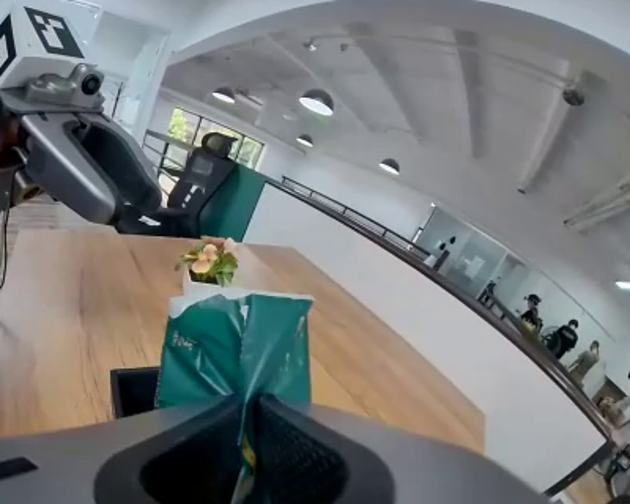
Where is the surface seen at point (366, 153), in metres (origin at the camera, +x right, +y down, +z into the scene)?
(1.332, -2.464, 5.965)

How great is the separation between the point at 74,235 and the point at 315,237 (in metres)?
0.891

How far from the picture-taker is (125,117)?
8.586ft

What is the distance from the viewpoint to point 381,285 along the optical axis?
898 millimetres

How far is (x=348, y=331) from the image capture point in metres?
0.673

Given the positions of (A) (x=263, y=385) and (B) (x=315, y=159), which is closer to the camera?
(A) (x=263, y=385)

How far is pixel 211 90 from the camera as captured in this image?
15.075 ft

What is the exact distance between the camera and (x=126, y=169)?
6.06 inches

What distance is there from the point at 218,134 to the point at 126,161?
65.17 inches

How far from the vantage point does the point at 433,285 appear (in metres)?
0.796

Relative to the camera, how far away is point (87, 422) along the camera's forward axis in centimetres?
14.3

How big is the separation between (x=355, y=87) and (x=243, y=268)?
5105 mm

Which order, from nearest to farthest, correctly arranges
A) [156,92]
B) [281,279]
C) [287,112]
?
[281,279]
[156,92]
[287,112]

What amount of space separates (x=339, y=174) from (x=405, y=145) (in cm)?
177.6

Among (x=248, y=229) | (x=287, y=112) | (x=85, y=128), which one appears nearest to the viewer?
(x=85, y=128)

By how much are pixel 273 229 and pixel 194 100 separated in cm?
519.9

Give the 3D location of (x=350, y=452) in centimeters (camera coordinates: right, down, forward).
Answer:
(1.4, 6.1, 6.0)

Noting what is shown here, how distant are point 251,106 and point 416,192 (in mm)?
4354

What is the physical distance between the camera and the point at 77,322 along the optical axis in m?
0.235

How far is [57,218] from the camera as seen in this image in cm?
144.5

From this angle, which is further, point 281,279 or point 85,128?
point 281,279

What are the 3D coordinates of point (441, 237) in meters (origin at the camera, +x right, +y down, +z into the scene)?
(2.993, -0.386, 5.552)

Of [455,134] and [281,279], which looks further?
[455,134]
